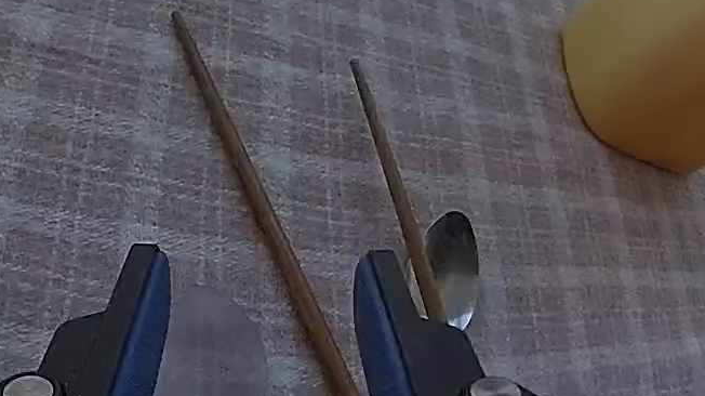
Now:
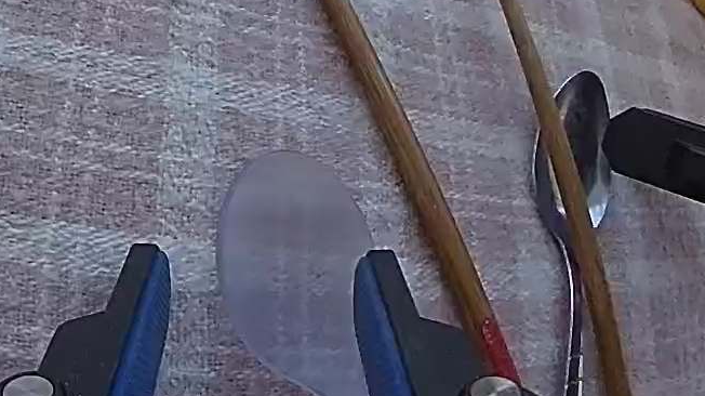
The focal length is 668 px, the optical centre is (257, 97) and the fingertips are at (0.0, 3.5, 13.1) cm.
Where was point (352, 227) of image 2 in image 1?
[250, 337]
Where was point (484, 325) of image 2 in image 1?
out of view
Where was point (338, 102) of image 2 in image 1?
[246, 247]
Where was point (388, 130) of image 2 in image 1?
[282, 266]
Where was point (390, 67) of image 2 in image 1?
[287, 219]
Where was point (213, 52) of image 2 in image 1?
[155, 214]
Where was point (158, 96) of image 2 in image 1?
[116, 247]
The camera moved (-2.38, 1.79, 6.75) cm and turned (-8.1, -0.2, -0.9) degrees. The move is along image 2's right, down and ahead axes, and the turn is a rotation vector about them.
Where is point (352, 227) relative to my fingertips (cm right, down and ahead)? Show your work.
Match in image 1: (250, 337)
Lens distortion: small
Without the rotation = (250, 337) rotated by (8.1, 0.2, 0.9) degrees = (250, 235)
Shift in x = 250 - 352 = -102 px
Pixels from centre = 250 - 257 = -7 px
Depth = (focal length · move right - pixels from centre · move ahead) / shift = (668 · (-2.38) - (-7) · 6.75) / (-102) = (-1589.84 - (-47.25)) / (-102) = -1542.59 / (-102) = 15.1 cm
Right of the camera = (x - centre x) · depth / focal length = (352 - 257) · 15.1 / 668 = 2.1 cm
Down from the camera = (y - centre y) · depth / focal length = (227 - 97) · 15.1 / 668 = 2.9 cm
From the fingertips = (right, down, depth) - fingertips = (2.1, 2.9, 15.1) - (0.0, 3.5, 13.1) = (2.1, -0.6, 2.0) cm
Is that point where the fingertips would close? no
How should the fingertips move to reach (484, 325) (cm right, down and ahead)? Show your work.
Match in image 1: out of view, so can't triangulate
Estimated depth ≈ 14.7 cm
Right of the camera ≈ 5.5 cm
Down from the camera ≈ 5.5 cm
From the fingertips = (right, down, depth) - fingertips = (5.5, 5.5, 14.7) - (0.0, 3.5, 13.1) = (5.5, 2.0, 1.6) cm
Is that point where the fingertips would close? no
